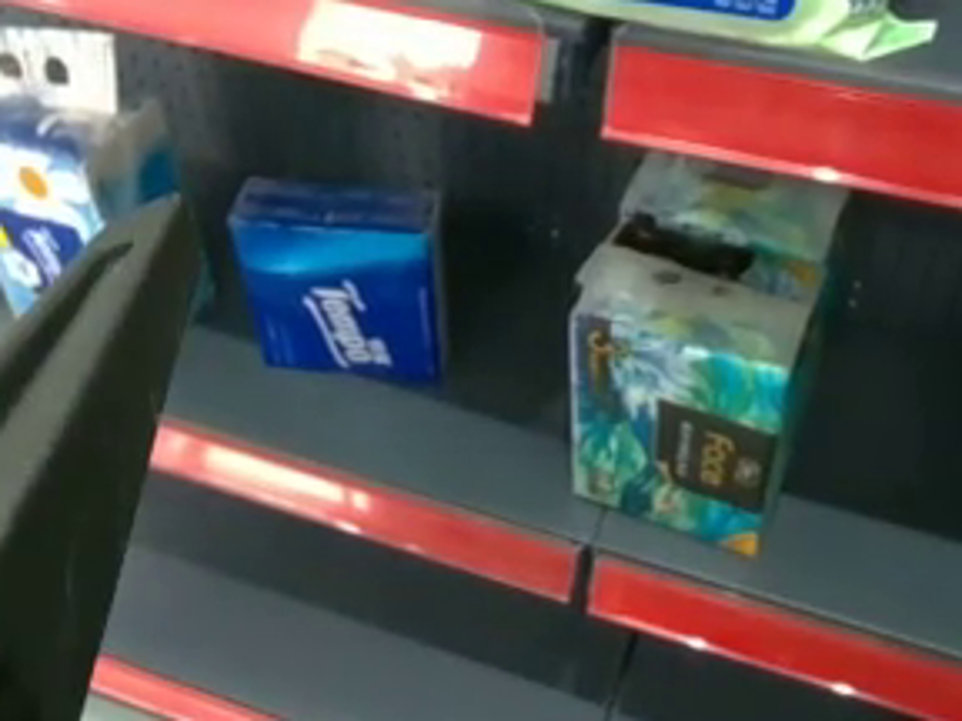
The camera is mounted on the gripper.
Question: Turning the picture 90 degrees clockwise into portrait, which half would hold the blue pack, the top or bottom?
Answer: Top.

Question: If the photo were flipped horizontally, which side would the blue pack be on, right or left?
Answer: Right.

